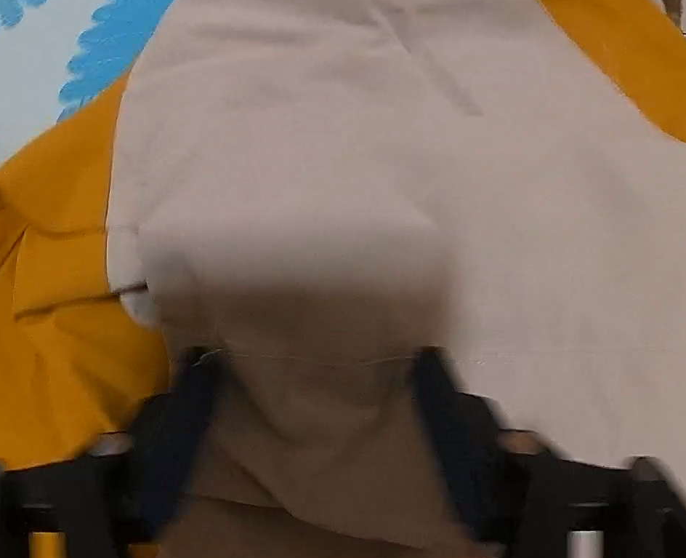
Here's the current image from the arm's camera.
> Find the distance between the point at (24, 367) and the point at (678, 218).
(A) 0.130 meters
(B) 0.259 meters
B
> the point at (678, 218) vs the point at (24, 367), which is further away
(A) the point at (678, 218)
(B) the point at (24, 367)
A
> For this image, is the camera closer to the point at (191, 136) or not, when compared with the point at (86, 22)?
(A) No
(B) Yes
B
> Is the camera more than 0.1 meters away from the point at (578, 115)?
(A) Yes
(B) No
A
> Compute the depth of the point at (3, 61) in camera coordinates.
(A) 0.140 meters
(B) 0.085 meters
A
